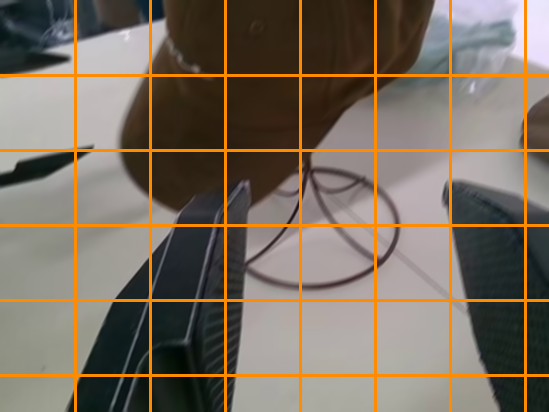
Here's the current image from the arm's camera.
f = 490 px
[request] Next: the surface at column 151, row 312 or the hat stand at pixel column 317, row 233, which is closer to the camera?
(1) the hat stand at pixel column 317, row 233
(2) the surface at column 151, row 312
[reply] 2
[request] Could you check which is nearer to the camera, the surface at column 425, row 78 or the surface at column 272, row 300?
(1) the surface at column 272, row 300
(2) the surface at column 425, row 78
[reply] 1
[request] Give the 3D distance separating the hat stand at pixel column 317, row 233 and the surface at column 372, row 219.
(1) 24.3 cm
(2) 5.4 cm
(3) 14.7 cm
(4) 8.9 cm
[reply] 2
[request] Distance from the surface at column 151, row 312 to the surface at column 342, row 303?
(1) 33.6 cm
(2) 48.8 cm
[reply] 1
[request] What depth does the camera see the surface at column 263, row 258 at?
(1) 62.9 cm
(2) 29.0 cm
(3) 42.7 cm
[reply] 3
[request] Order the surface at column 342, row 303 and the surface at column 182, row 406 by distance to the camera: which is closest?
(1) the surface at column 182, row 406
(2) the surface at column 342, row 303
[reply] 1
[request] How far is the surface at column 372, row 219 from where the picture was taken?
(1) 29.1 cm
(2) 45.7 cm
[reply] 2
